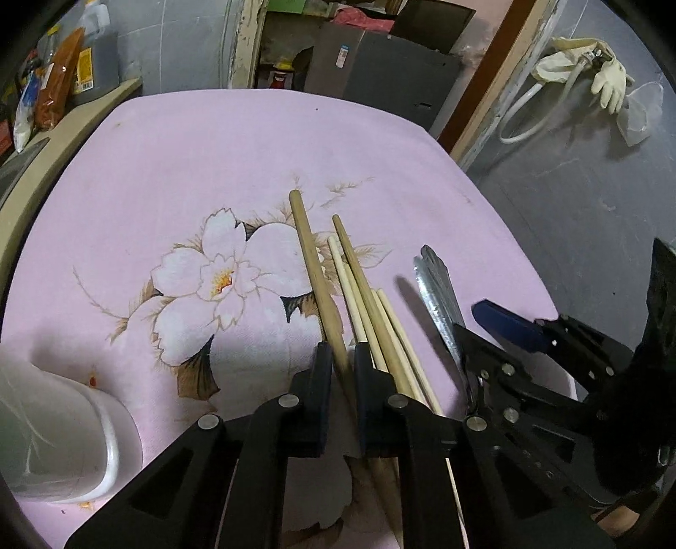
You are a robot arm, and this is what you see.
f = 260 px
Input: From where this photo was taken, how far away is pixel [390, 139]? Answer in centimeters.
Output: Around 27.0 centimeters.
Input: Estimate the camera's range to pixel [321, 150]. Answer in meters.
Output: Around 0.214 meters.
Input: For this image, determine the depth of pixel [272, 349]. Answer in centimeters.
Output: Around 11.7 centimeters.
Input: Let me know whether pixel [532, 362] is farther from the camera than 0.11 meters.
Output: Yes.
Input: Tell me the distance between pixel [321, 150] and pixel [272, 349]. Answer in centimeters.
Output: Around 18.2 centimeters.
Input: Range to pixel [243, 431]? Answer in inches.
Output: Around 2.6 inches.
